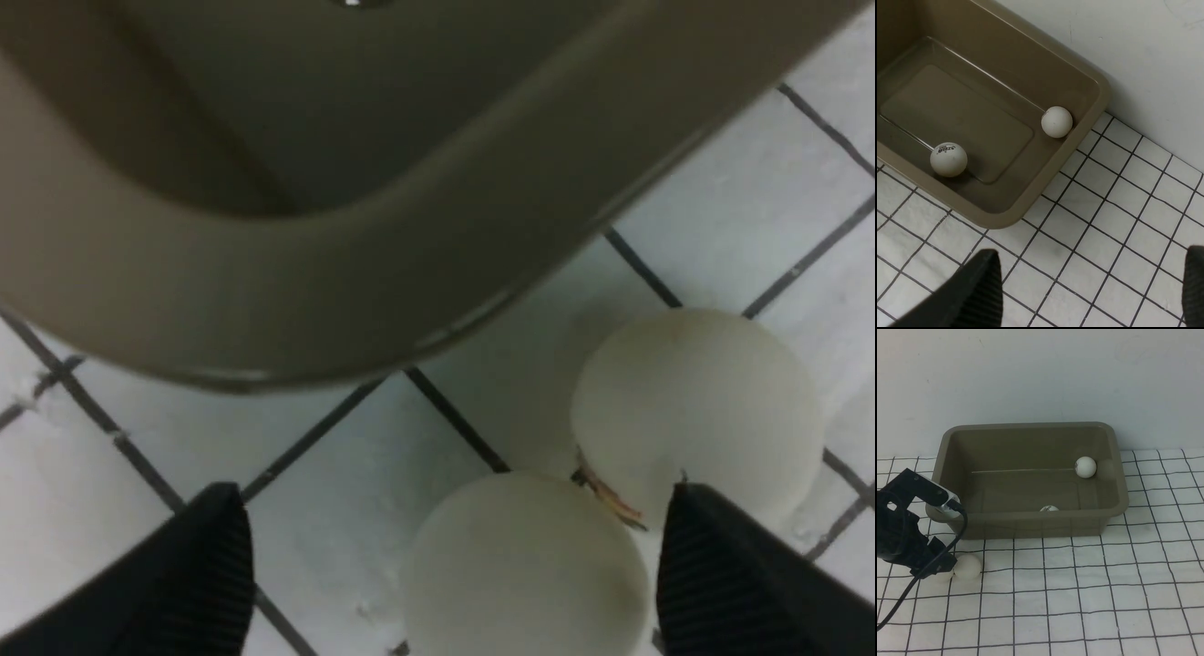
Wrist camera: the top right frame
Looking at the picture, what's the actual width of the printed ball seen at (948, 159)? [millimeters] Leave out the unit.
41

